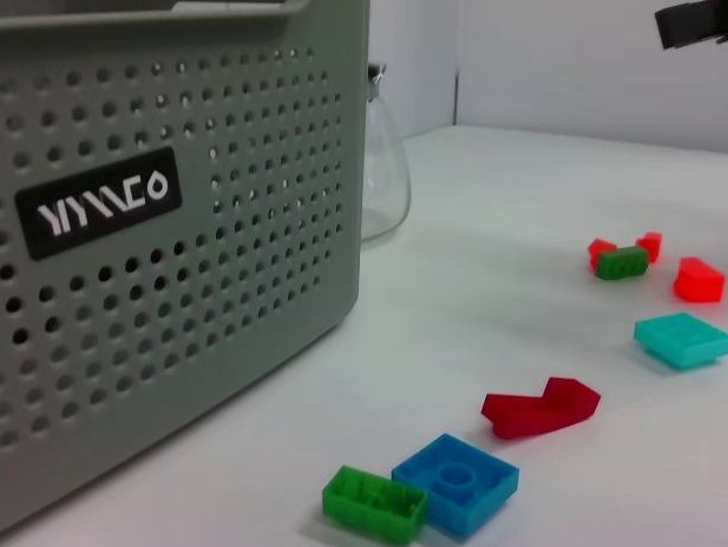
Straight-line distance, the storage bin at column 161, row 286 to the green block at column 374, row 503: 105 millimetres.
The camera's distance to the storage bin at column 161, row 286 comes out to 253 millimetres.
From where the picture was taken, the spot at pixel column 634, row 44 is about 810 millimetres away.
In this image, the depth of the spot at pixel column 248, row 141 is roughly 278 millimetres.
